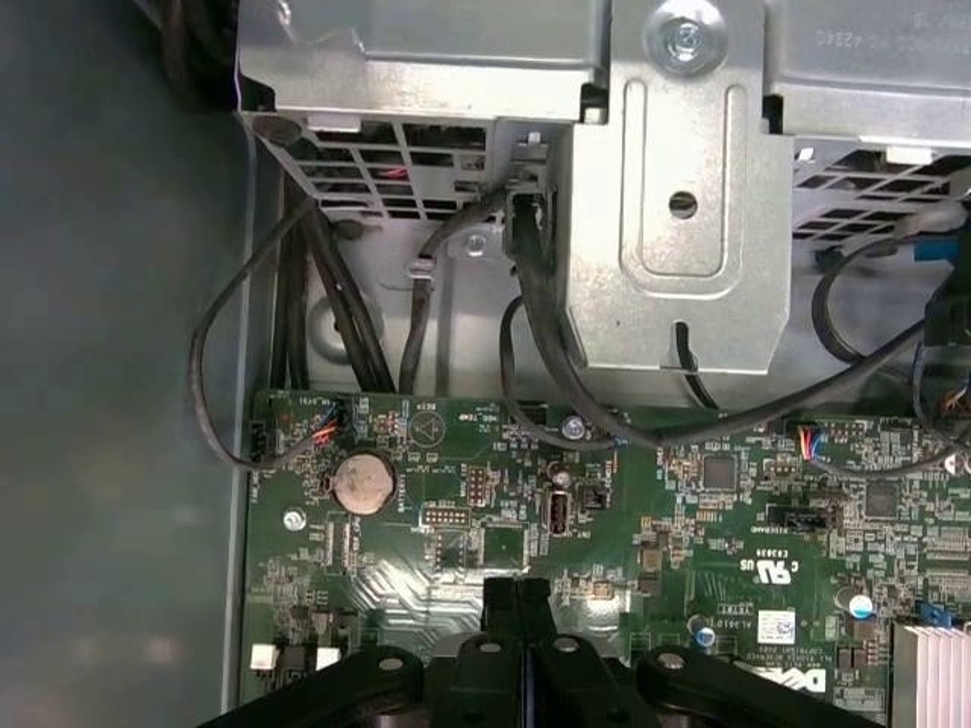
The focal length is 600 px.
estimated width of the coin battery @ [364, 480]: 21mm
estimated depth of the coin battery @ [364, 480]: 201mm
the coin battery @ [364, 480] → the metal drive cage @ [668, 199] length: 130mm
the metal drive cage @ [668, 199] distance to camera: 128mm
